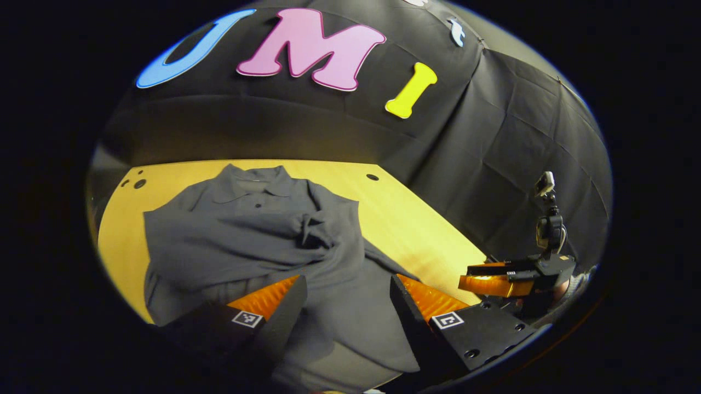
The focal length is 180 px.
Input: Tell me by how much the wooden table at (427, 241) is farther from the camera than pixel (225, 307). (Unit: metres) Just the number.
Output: 0.370
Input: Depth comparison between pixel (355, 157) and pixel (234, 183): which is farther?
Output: pixel (355, 157)
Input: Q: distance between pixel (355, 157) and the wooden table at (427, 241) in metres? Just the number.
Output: 0.480
